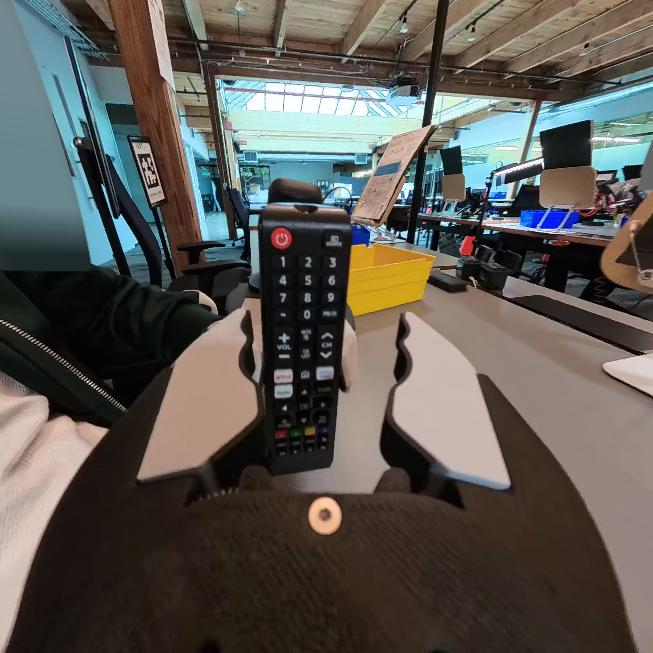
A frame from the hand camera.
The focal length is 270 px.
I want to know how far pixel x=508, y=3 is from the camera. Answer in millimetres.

Estimated at 3969 mm.

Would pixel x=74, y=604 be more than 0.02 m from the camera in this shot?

yes

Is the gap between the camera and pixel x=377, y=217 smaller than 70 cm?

no

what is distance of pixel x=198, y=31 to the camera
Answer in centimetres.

The camera is 406.3 cm from pixel x=198, y=31.

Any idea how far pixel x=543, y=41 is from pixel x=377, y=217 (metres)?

The distance is about 6.814 m.

